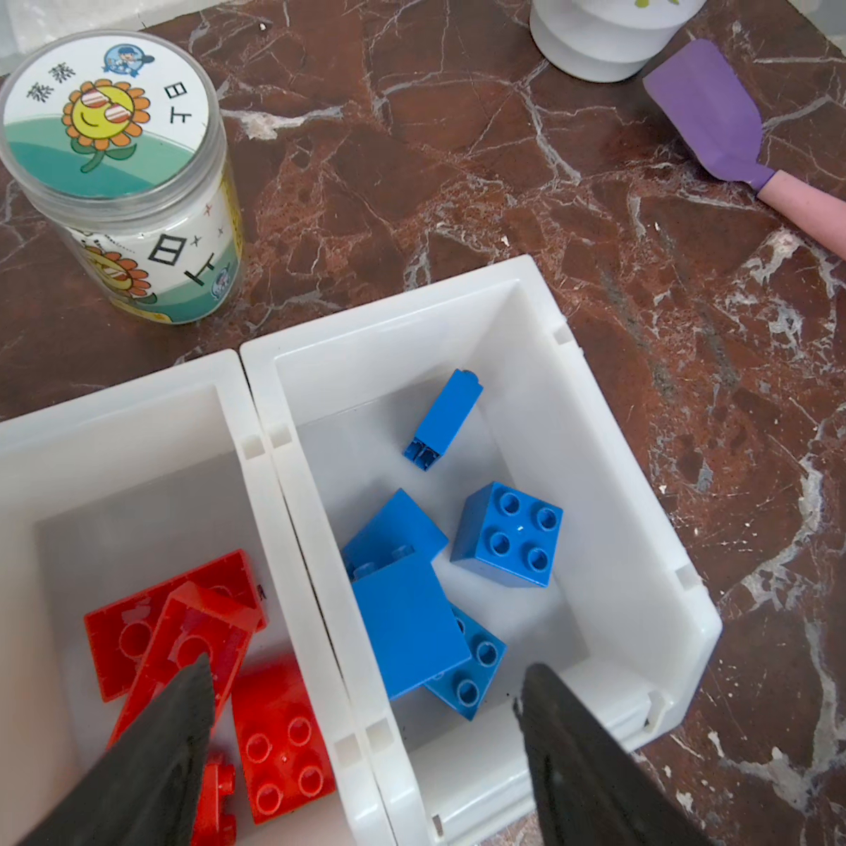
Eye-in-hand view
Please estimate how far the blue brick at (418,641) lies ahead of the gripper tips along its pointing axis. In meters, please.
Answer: 0.053 m
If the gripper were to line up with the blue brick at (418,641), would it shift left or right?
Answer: right
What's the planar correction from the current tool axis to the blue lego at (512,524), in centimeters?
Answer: right: 6.1 cm and down: 3.7 cm
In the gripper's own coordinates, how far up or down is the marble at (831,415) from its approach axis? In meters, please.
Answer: down: 0.034 m
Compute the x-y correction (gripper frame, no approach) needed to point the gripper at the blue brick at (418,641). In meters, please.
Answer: right: 0.019 m and down: 0.052 m
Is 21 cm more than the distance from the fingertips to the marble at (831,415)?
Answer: no
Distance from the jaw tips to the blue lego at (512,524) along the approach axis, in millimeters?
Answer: 95 mm
